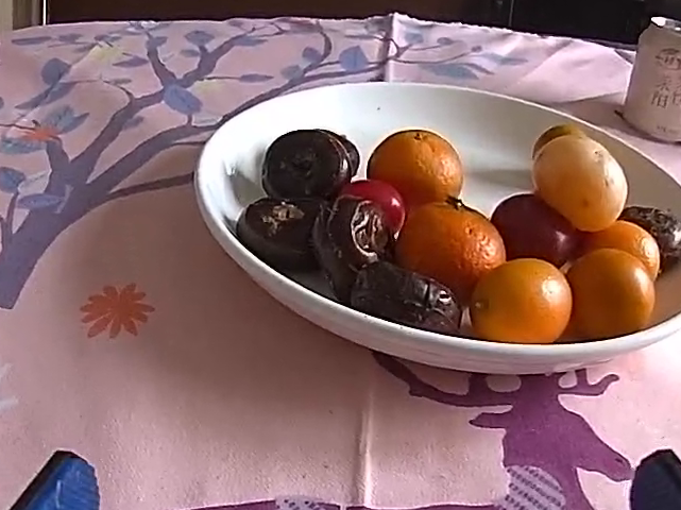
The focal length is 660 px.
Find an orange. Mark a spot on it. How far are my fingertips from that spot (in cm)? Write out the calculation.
Where the fingertips would meet: pixel (361, 447), depth ≈ 13.1 cm
Orange: pixel (521, 304), depth ≈ 22.6 cm
Forward = object depth − fingertip depth = 22.6 − 13.1 = 9.5 cm
Right of the fingertips ≈ 5.6 cm
Down from the fingertips ≈ -2.5 cm
Total distance = √(forward² + right² + down²) = √(9.5² + 5.6² + (-2.5)²) = 11.3 cm
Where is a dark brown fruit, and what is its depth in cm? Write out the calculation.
Position in the image: (385, 290)
Opposite edges: (355, 280), (461, 315)
Size in pixels = √((461 − 355)² + (315 − 280)²) = 112 px
Real size ≈ 3.8 cm
Depth = focal length × real size ÷ size in pixels = 660 × 3.8 ÷ 112 = 22.4 cm
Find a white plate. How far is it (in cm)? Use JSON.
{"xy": [491, 132], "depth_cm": 40.4}
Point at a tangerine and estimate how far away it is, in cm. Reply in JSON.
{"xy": [450, 242], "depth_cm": 24.7}
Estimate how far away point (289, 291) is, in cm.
22.4
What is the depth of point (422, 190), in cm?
30.2
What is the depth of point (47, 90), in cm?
45.0
